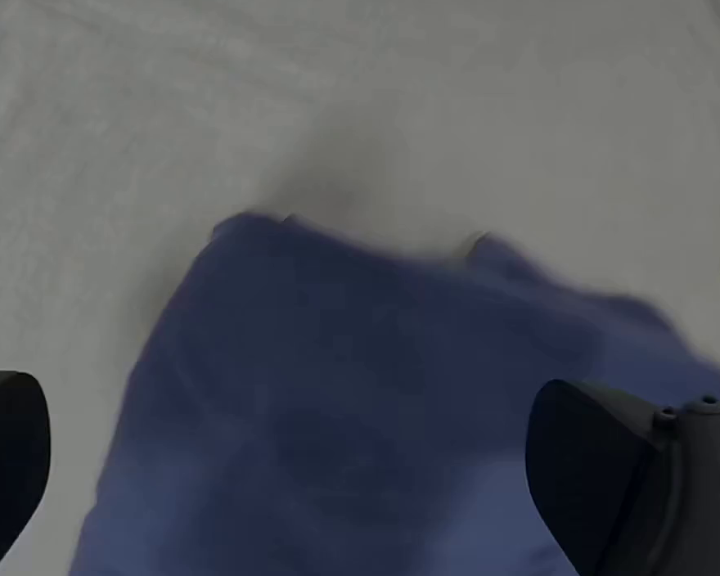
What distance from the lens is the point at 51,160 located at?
19.1 cm

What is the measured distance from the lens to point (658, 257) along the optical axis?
0.235 metres

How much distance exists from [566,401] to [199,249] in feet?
0.514

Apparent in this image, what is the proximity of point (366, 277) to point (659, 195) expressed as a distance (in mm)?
204

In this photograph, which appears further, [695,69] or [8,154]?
[695,69]

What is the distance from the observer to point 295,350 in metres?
0.154

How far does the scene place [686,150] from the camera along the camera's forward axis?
0.263 metres

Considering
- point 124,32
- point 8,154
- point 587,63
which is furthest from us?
point 587,63

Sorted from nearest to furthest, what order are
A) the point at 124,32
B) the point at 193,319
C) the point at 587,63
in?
the point at 193,319 < the point at 124,32 < the point at 587,63

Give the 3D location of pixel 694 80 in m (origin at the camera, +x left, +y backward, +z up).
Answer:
(-0.276, -0.290, 0.140)

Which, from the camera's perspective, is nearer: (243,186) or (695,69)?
(243,186)

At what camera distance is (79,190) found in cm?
19.1

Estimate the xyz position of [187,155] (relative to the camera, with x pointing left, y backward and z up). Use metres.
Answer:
(0.082, -0.206, 0.061)

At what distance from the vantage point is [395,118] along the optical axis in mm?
230

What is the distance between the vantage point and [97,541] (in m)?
0.152

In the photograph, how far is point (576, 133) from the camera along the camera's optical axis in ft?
0.816

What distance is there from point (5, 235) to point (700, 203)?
1.300 feet

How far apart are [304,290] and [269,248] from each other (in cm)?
1.9

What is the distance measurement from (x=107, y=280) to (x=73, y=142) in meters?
0.078

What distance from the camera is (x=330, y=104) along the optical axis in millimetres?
226

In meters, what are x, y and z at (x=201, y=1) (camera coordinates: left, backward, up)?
(0.095, -0.233, 0.172)

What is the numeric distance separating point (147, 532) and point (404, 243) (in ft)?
0.525

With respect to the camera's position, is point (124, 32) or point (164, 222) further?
point (124, 32)
